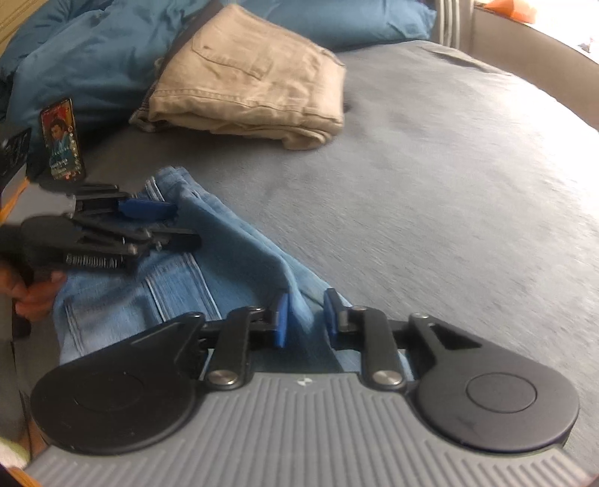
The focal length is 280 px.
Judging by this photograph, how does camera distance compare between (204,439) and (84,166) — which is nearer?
(204,439)

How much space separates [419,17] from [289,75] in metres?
0.713

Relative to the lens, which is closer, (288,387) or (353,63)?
(288,387)

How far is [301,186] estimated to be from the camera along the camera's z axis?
0.974 feet

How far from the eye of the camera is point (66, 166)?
355mm

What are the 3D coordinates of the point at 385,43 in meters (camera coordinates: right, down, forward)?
(0.230, -0.532, 0.623)

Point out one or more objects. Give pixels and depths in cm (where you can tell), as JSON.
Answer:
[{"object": "lit phone", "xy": [62, 141]}, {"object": "blue duvet", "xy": [94, 56], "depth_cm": 33.8}]

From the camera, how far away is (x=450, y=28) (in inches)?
36.81

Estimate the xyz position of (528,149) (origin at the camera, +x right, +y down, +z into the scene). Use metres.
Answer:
(0.335, -0.128, 0.301)

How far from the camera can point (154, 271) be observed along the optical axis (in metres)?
0.188

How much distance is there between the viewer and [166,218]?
226 mm

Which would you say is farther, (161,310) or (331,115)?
(331,115)

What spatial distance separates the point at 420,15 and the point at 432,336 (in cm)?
103.0

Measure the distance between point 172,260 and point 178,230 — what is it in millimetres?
23

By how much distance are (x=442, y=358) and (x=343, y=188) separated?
0.789 feet

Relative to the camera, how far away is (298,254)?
0.797 feet

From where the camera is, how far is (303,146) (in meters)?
0.330

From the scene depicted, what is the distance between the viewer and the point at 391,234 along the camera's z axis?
0.243 meters
